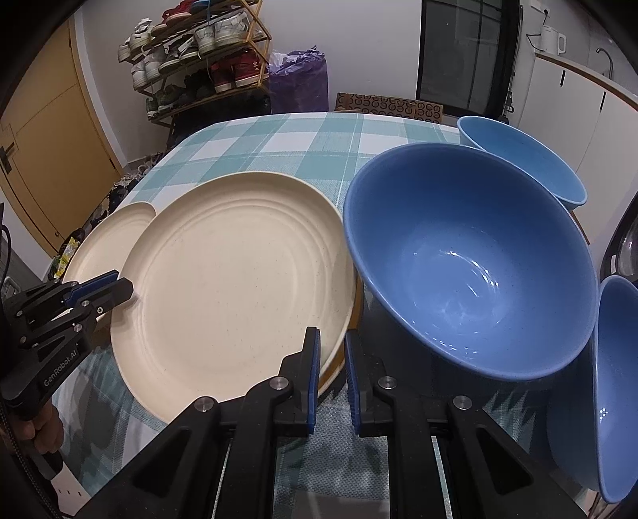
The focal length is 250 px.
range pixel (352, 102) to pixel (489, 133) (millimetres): 915
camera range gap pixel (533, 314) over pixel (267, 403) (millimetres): 60
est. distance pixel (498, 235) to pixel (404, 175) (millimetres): 96
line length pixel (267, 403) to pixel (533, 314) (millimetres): 174
